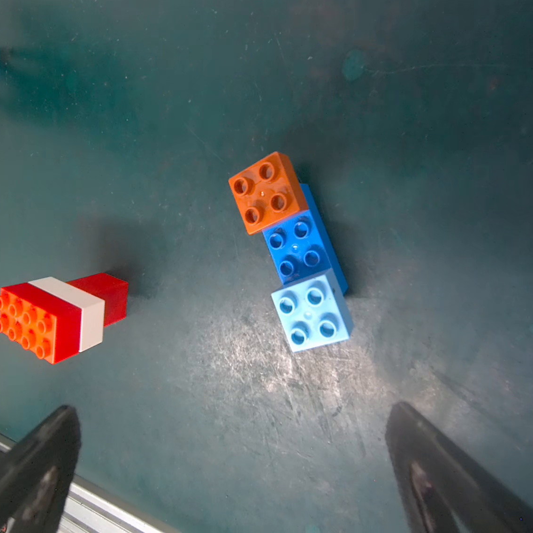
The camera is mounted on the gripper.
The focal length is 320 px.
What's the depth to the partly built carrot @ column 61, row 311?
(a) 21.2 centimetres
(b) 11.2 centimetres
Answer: a
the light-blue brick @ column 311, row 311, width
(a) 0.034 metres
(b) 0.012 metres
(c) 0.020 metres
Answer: a
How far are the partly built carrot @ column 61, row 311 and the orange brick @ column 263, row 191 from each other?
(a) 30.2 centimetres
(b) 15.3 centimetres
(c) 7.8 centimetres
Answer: b
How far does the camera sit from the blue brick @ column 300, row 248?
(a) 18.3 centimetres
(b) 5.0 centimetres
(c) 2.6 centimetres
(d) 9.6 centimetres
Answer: a
